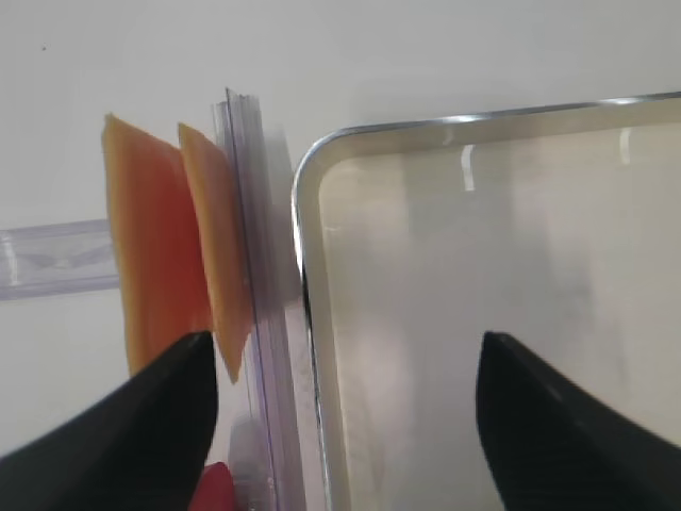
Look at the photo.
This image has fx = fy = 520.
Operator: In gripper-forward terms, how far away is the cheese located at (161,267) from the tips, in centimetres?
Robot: 6.1 cm.
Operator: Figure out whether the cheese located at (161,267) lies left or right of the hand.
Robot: Left.
